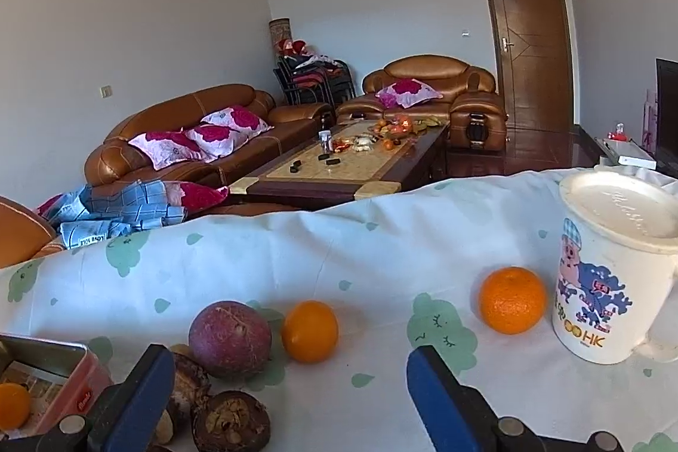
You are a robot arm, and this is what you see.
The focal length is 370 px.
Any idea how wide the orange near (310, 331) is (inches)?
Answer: 1.4
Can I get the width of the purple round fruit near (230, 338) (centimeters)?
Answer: 5.1
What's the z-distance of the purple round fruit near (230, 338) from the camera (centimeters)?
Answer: 20.7
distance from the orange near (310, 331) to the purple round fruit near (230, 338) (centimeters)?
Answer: 5.0
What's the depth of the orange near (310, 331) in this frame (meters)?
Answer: 0.224
